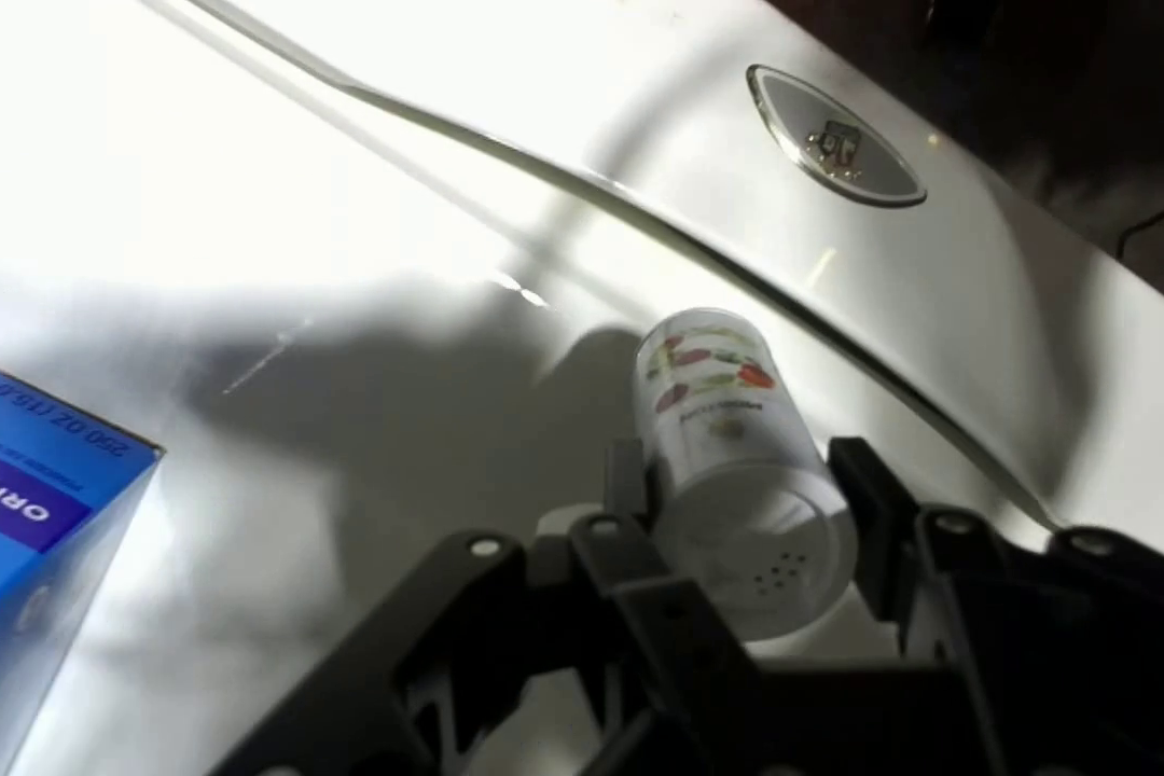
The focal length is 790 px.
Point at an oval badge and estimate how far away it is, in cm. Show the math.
Position in the image: (831, 143)
Edge pixels: (748, 83), (914, 204)
Apparent span = √((914 - 748)² + (204 - 83)²) = 205 px
True span ≈ 9.8 cm
Depth = focal length × true span / apparent span = 790 × 9.8 / 205 = 37.8 cm
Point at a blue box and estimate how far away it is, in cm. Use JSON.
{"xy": [22, 472], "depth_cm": 25.2}
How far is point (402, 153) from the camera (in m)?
0.299
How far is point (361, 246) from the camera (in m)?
0.300
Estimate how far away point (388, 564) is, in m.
0.326
